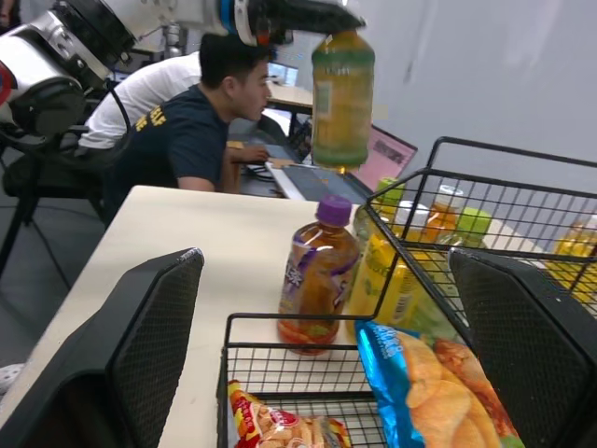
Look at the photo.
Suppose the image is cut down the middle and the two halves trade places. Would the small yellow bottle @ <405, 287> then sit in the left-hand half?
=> yes
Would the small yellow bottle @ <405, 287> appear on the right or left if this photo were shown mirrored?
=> left
